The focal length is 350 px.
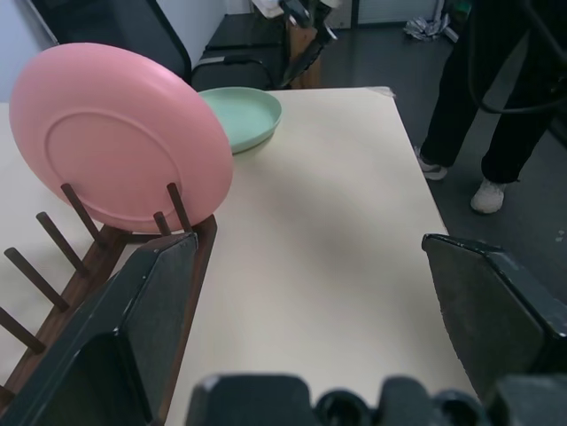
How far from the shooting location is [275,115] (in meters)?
0.512

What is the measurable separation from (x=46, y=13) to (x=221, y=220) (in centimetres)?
75.0

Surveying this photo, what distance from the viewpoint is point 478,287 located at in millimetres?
77

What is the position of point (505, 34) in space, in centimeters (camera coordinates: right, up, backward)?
(60.6, 49.0, -94.3)

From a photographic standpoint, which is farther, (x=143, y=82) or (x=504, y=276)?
(x=143, y=82)

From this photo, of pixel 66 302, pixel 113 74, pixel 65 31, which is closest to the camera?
pixel 113 74

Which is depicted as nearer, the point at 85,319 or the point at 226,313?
the point at 85,319

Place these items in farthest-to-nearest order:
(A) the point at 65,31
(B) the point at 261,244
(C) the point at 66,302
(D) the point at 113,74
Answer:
1. (A) the point at 65,31
2. (B) the point at 261,244
3. (C) the point at 66,302
4. (D) the point at 113,74

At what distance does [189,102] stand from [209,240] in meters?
0.139

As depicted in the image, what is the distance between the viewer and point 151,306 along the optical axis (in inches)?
2.74

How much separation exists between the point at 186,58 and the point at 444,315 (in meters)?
1.254

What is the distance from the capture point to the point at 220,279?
0.319 meters

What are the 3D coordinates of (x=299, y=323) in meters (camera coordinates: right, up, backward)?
(0.013, -0.088, -0.283)

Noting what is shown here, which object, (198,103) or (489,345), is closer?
(489,345)

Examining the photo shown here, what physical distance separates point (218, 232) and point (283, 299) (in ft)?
0.346

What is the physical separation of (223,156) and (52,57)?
128 millimetres

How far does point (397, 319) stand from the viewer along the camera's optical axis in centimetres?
27.9

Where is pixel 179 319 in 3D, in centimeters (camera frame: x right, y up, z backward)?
(-2.6, -2.6, -8.8)

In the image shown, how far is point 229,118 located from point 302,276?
1.031 feet

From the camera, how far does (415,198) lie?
0.380 meters

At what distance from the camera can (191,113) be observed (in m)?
0.247

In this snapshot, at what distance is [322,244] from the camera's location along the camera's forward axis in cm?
34.1

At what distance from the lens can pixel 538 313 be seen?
62 millimetres
